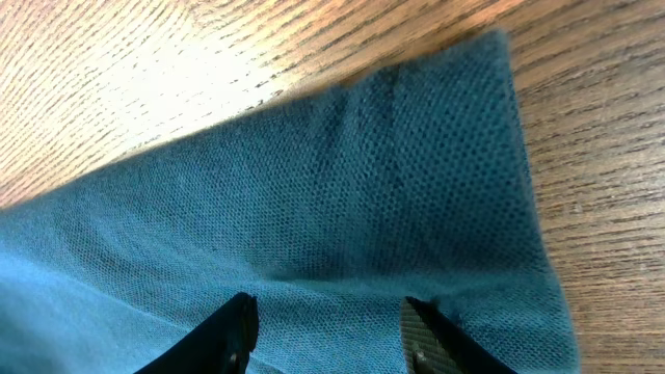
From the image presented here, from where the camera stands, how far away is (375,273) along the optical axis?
0.299 feet

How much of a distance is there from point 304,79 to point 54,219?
137 millimetres

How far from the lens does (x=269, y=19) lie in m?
0.081

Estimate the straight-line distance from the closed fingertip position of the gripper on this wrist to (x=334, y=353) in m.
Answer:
0.033

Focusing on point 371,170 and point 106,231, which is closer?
point 371,170

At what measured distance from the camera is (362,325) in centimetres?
10.7

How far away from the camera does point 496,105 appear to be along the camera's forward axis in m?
0.066

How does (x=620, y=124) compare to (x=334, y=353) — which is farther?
(x=334, y=353)

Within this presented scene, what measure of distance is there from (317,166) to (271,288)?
5.2 cm

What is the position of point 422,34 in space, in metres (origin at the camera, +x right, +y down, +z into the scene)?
(0.020, -0.032, 0.070)

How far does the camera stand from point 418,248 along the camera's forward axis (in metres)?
0.082

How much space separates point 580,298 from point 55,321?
0.272 m

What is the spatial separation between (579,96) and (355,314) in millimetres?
82

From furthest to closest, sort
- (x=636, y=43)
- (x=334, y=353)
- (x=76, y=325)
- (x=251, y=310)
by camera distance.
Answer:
(x=76, y=325) → (x=334, y=353) → (x=251, y=310) → (x=636, y=43)

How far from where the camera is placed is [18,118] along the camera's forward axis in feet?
0.443

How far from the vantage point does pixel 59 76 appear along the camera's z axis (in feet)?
0.378

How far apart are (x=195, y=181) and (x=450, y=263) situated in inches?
3.05

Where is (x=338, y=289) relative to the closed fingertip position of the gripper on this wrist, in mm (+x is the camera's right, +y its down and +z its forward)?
(3, -4, 7)

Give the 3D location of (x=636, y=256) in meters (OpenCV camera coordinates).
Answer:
(0.068, 0.016, 0.074)

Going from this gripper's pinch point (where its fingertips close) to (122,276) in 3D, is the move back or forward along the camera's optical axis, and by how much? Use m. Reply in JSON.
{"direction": "forward", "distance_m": 0.047}

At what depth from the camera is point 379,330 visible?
0.106 metres

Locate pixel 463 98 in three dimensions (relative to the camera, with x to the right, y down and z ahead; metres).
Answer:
(0.027, -0.017, 0.067)

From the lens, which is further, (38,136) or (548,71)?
(38,136)

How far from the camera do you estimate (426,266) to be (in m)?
0.085

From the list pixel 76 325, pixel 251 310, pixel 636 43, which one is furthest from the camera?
pixel 76 325

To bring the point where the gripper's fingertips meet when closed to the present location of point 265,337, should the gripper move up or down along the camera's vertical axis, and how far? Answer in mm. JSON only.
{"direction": "down", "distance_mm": 22}
